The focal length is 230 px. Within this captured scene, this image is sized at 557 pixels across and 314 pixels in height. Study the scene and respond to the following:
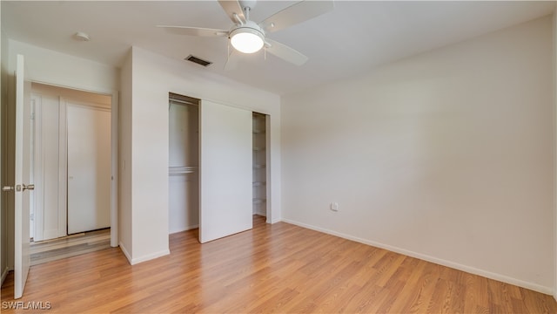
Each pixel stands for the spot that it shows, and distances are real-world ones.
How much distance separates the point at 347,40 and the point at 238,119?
1.93 m

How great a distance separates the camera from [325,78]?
3.43m

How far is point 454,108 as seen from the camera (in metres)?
2.46

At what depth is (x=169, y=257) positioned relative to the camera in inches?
106

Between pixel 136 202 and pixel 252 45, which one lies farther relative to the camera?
pixel 136 202

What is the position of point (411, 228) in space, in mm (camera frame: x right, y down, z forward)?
(1592, 851, 2785)

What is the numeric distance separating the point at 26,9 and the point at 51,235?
9.70 ft

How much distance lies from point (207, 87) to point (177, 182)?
1.56m

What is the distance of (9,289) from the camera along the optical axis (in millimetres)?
2043

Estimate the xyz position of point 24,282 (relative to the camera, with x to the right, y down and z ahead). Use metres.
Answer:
(-2.27, 1.12, 2.08)

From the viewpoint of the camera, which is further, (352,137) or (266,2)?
(352,137)

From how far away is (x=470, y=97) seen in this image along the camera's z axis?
2.37 meters

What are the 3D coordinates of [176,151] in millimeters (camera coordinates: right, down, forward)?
(-1617, -89, 3672)

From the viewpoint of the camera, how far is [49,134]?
3.27 meters

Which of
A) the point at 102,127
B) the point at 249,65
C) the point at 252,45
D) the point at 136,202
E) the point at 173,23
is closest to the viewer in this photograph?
the point at 252,45

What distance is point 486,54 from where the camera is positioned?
230cm

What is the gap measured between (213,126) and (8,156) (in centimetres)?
207

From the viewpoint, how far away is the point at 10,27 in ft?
6.98

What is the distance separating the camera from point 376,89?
10.1 feet

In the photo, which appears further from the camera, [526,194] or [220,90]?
[220,90]

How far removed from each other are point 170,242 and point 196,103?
205 cm

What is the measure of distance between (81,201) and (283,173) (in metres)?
3.22

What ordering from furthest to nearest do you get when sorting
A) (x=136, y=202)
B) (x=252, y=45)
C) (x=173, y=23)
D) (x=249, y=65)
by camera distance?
1. (x=249, y=65)
2. (x=136, y=202)
3. (x=173, y=23)
4. (x=252, y=45)
